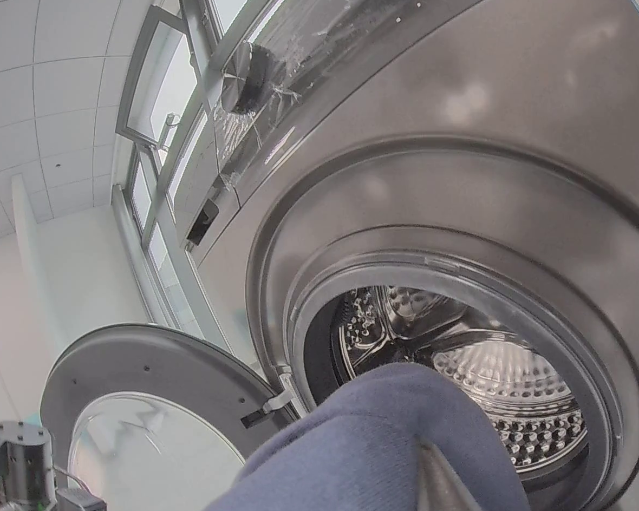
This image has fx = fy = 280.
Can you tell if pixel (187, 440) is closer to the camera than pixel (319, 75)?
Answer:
no
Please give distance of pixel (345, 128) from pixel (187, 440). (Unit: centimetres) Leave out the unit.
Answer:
37.5
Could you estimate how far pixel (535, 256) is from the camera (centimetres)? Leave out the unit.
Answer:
11.6
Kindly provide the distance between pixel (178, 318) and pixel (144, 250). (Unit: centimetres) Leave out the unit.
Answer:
102.3
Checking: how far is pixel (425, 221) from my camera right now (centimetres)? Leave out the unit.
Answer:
15.9
